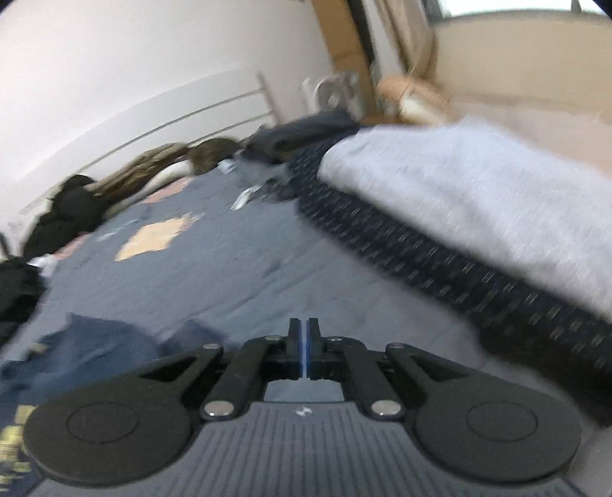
[request] Give me the depth of the spot at pixel column 512, row 243.
(A) 14 cm
(B) 20 cm
[reply] (A)
[request] Give me the depth of the spot at pixel column 355, row 145.
(A) 45 cm
(B) 29 cm
[reply] (B)
[request] Give me the depth of the spot at pixel column 109, row 100.
(A) 78 cm
(B) 254 cm
(C) 171 cm
(D) 116 cm
[reply] (D)
[request] Give me the depth of the spot at pixel column 272, row 45.
(A) 282 cm
(B) 73 cm
(C) 143 cm
(D) 558 cm
[reply] (C)
[request] Give me the depth of the spot at pixel column 335, row 309.
(A) 25 cm
(B) 13 cm
[reply] (A)
[request] Give me the depth of the spot at pixel column 200, row 280.
(A) 18 cm
(B) 37 cm
(C) 165 cm
(D) 79 cm
[reply] (B)
[request] How far does the spot at pixel column 220, row 223 lie from the point of view of this shot?
(A) 99 cm
(B) 54 cm
[reply] (B)
